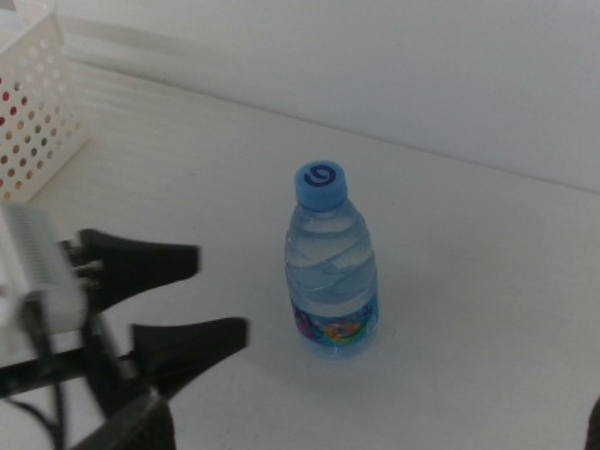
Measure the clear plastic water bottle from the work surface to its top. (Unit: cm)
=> 17.8 centimetres
